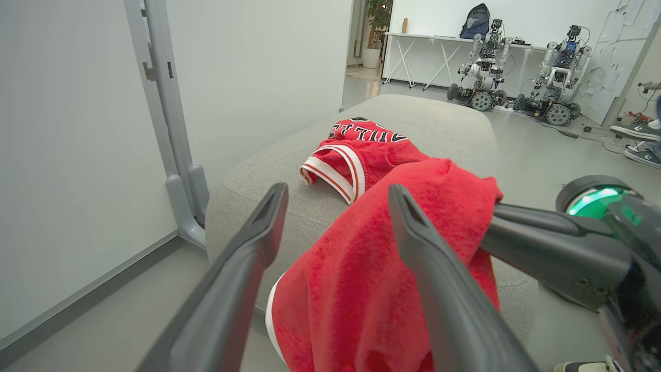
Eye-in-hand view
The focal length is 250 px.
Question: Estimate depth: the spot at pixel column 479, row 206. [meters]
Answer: about 0.105 m

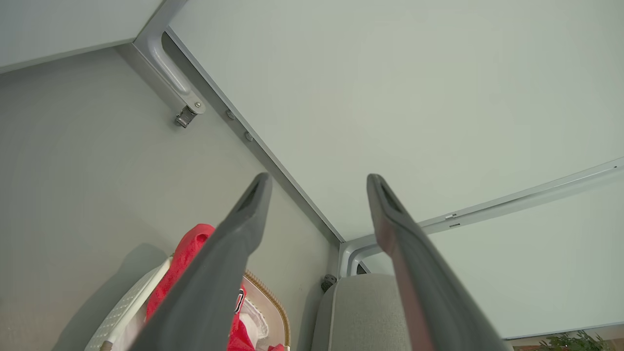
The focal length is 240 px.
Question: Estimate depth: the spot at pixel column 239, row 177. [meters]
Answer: about 0.721 m

